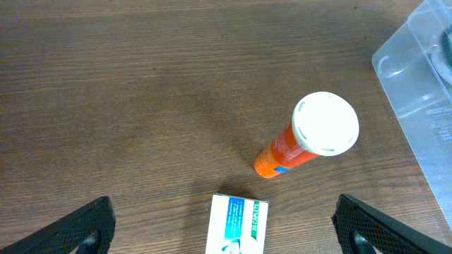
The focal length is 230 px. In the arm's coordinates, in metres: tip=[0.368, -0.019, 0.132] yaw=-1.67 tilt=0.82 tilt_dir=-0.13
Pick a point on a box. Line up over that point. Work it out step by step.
Box: pixel (237, 224)
Spot straight below the gripper: (220, 211)
Gap right in the image ≈ 0.015 m
Gap up in the image ≈ -0.011 m
Image right, in the arm's axes = (cos(yaw), sin(yaw)) = (cos(-1.67), sin(-1.67)) = (-0.099, -0.995)
Image up, in the arm's axes = (-sin(yaw), cos(yaw)) = (0.995, -0.099)
Move = gap right * image right + gap up * image up = 0.015 * (-0.099, -0.995) + (-0.011) * (0.995, -0.099) = (-0.012, -0.014) m
New position = tip + move = (0.368, -0.019) + (-0.012, -0.014) = (0.356, -0.033) m
Length of the move = sqrt((-0.012)^2 + (-0.014)^2) = 0.018 m
Lined up already (within 0.02 m)? 0.018 < 0.02, so yes
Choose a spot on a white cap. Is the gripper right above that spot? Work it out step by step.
White cap: pixel (325, 124)
Spot straight below the gripper: (220, 211)
Gap right in the image ≈ 0.051 m
Gap up in the image ≈ 0.041 m
Image right, in the arm's axes = (cos(yaw), sin(yaw)) = (cos(-1.67), sin(-1.67)) = (-0.099, -0.995)
Image up, in the arm's axes = (-sin(yaw), cos(yaw)) = (0.995, -0.099)
Move = gap right * image right + gap up * image up = 0.051 * (-0.099, -0.995) + 0.041 * (0.995, -0.099) = (0.036, -0.055) m
New position = tip + move = (0.368, -0.019) + (0.036, -0.055) = (0.404, -0.074) m
Length of the move = sqrt(0.036^2 + (-0.055)^2) = 0.066 m
Lined up (within 0.02 m)? 0.066 >= 0.02, so no
